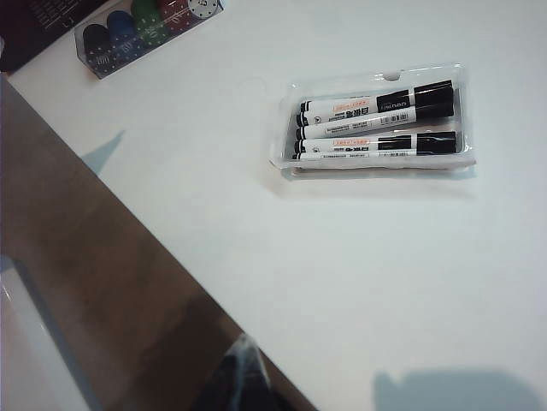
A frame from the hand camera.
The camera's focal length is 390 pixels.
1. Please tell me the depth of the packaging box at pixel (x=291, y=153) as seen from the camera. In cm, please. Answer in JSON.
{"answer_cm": 37.2}
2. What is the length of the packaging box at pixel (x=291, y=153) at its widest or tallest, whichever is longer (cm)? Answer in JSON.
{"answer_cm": 17.4}
